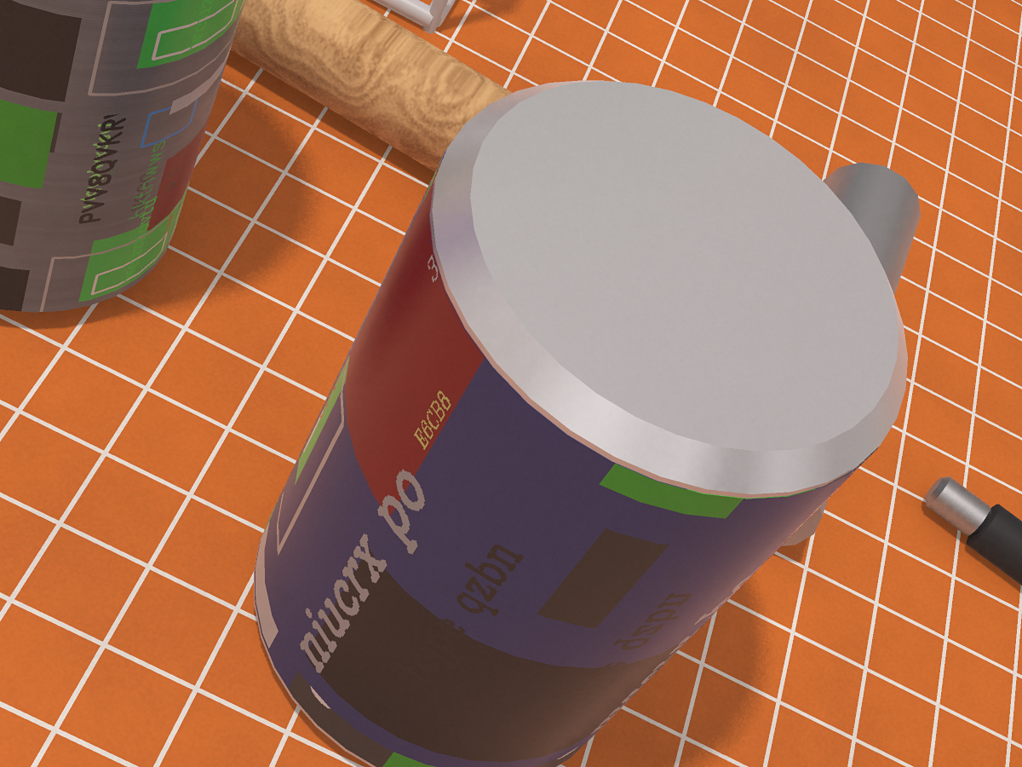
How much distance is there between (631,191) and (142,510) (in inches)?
4.75

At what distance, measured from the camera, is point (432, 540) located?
22.3 cm

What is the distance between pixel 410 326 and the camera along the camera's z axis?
0.698ft

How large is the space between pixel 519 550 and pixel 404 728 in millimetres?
58

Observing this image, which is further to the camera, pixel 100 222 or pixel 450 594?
pixel 100 222

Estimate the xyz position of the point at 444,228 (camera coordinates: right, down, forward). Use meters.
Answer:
(-0.009, -0.021, 0.206)

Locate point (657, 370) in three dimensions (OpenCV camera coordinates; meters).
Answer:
(0.019, -0.002, 0.201)

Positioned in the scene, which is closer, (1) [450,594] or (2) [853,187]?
(1) [450,594]

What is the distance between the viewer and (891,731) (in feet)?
1.056

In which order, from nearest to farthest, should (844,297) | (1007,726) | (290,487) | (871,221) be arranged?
(844,297) → (290,487) → (1007,726) → (871,221)

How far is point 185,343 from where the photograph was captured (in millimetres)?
314

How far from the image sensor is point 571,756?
283 mm

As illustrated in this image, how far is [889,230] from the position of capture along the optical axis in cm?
37.7

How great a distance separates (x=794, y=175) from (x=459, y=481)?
2.80 inches

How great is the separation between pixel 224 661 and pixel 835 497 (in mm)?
150

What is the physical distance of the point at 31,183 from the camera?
269 mm

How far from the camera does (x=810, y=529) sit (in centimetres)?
32.7

